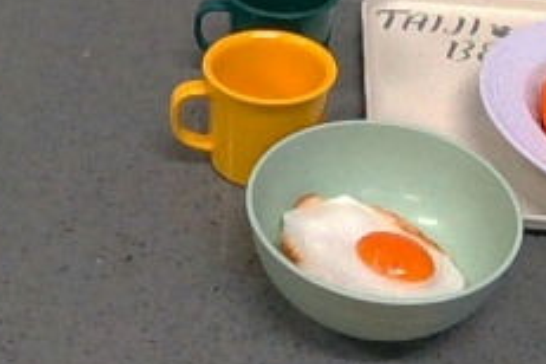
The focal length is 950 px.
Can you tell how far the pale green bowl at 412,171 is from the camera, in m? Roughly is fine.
Roughly 0.52 m.
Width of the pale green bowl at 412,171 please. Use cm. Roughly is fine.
Roughly 13 cm.
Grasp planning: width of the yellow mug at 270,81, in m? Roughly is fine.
Roughly 0.09 m.
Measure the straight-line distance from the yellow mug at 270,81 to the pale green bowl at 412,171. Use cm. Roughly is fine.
Roughly 11 cm.
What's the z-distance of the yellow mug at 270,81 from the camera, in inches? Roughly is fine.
Roughly 23 in.
